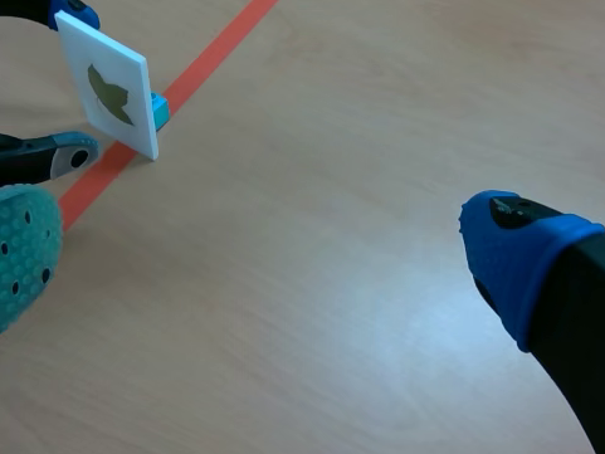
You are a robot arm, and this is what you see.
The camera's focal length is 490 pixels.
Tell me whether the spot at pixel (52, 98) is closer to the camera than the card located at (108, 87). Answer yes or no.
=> No.
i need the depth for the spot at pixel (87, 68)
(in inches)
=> 11.8 in.
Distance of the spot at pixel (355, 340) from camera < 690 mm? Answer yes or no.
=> Yes.
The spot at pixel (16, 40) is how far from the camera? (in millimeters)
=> 393 mm.
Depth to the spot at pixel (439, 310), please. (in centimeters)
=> 31.2 cm.
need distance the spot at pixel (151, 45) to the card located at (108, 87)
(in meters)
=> 0.113 m.
